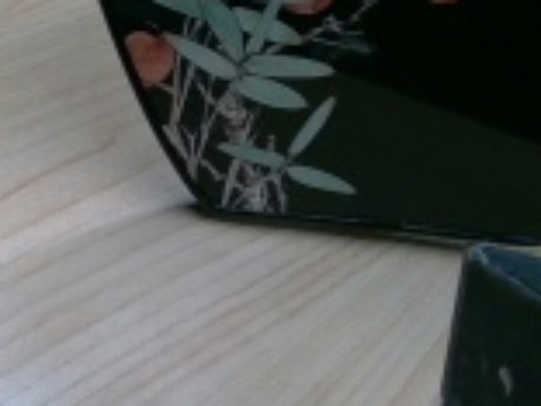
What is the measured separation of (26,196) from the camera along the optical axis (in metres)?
0.209

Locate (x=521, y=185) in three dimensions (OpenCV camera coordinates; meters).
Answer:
(0.065, -0.004, 0.221)

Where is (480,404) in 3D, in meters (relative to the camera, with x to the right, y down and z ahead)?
(0.025, 0.024, 0.097)

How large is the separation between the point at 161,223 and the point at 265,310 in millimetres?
39

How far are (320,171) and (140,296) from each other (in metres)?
0.060

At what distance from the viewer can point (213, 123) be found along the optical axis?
0.203 metres

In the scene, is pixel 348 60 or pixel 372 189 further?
pixel 372 189

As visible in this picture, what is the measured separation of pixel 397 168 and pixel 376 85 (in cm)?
2.7

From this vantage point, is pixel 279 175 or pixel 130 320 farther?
pixel 279 175

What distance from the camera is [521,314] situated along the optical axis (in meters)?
0.090

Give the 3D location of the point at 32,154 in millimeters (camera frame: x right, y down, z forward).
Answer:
(-73, -15, 224)

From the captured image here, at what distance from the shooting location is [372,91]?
0.654ft

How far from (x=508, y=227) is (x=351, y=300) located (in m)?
0.050

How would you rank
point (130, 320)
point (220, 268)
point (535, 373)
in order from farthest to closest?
1. point (220, 268)
2. point (130, 320)
3. point (535, 373)

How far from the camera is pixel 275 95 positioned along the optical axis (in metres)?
0.198

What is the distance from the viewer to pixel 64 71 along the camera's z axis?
261mm

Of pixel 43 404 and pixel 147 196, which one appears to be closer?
pixel 43 404

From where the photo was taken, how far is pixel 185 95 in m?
0.198

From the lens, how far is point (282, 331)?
0.200m

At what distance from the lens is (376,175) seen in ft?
0.708

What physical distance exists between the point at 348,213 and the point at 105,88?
9.7 cm

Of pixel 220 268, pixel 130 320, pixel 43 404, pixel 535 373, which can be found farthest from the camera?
pixel 220 268
